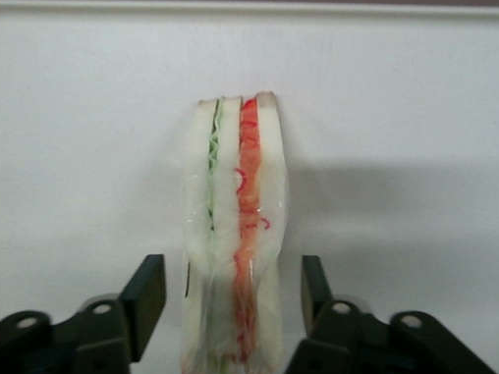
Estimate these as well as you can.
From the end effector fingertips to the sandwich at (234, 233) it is 0.02m.
